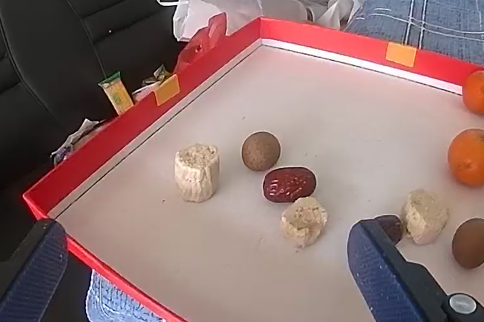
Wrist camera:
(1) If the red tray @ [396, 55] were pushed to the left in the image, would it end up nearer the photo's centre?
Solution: yes
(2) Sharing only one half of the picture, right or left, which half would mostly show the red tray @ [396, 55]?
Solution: right
